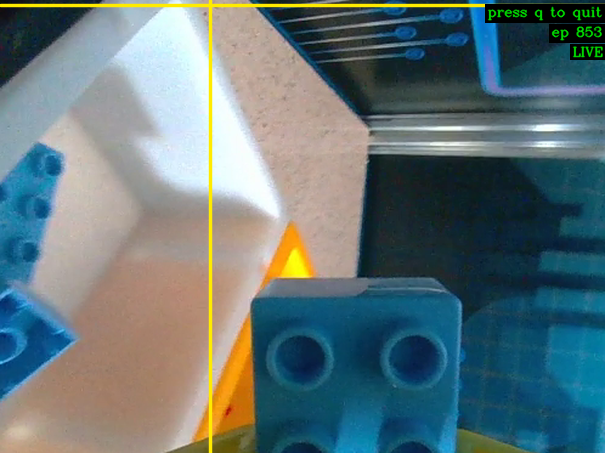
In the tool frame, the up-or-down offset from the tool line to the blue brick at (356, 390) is 23 millimetres up.
